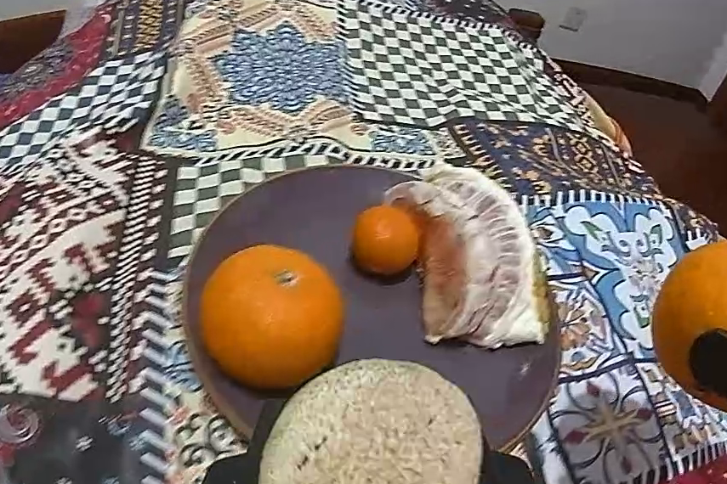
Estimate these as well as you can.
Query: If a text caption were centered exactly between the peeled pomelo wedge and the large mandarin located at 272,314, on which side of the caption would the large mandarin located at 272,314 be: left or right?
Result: Left.
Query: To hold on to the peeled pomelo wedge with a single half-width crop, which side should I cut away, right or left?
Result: Left.
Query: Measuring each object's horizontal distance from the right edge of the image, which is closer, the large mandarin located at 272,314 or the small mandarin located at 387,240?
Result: The small mandarin.
